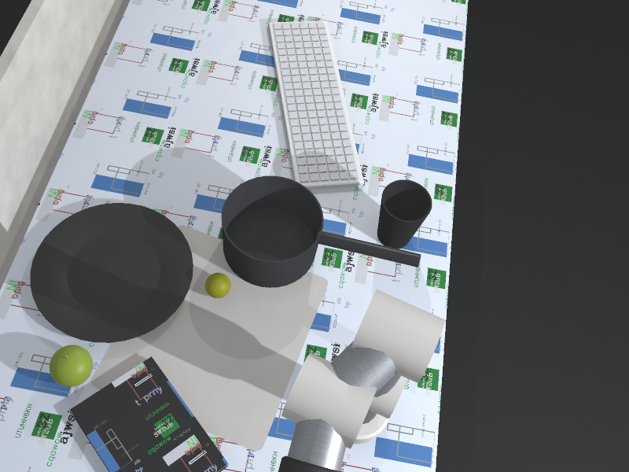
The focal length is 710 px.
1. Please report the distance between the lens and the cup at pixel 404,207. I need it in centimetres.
127
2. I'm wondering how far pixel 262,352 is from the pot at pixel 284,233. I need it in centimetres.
23
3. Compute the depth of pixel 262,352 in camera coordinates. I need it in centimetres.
115
